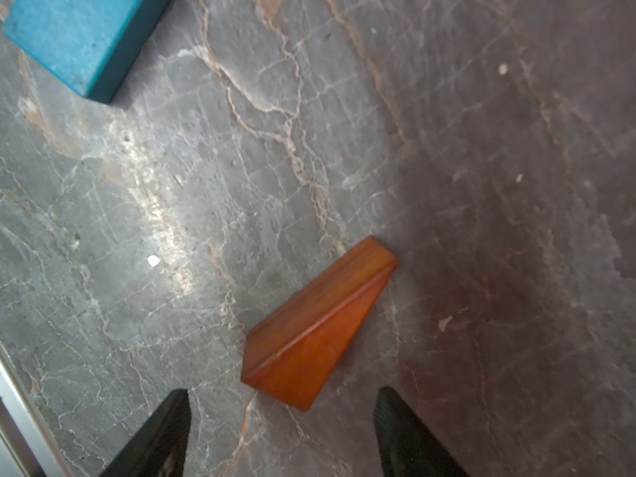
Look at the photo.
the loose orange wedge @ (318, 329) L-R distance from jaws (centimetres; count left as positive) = -1.2
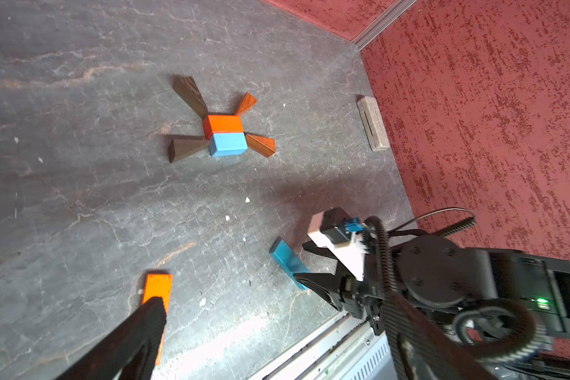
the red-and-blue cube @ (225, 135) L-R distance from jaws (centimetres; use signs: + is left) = 8.1
